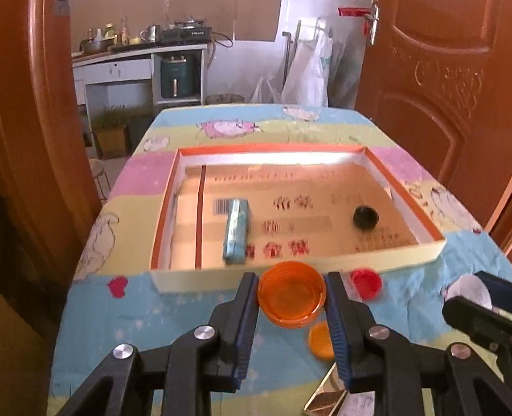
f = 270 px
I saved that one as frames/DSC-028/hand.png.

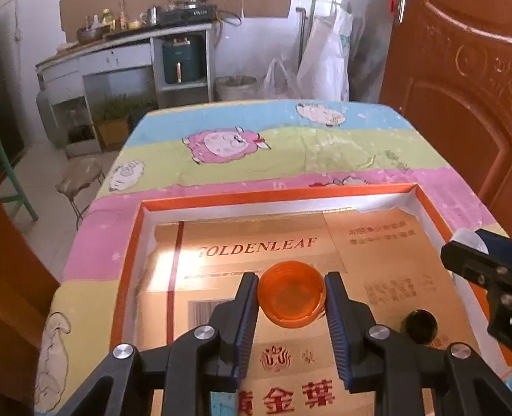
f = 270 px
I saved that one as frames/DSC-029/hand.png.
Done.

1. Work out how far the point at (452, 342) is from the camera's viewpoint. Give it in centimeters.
Approximately 16.4cm
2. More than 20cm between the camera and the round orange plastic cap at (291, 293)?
No
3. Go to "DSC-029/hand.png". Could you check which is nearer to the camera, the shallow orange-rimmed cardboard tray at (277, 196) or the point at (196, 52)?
The shallow orange-rimmed cardboard tray at (277, 196)
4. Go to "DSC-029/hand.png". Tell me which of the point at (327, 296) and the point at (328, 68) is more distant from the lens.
The point at (328, 68)
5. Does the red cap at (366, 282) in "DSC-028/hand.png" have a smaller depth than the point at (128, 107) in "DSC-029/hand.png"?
Yes
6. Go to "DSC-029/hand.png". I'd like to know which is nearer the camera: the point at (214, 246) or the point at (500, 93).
The point at (214, 246)
